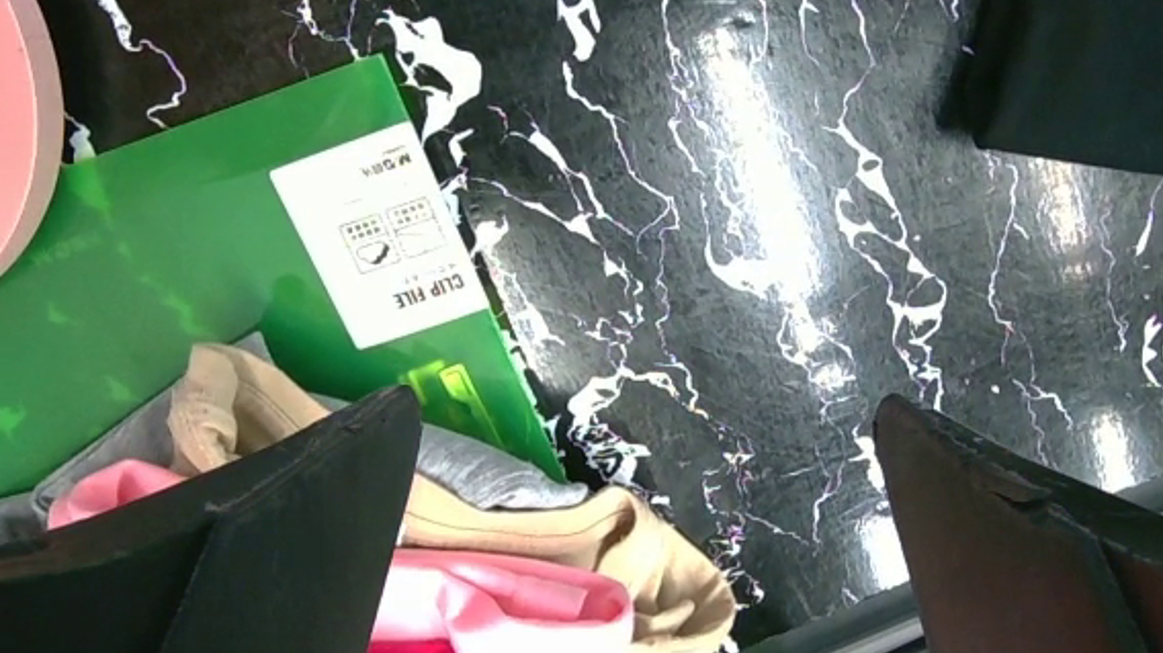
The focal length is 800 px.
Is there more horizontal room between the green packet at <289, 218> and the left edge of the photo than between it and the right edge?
no
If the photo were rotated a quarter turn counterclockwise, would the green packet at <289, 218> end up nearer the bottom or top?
bottom
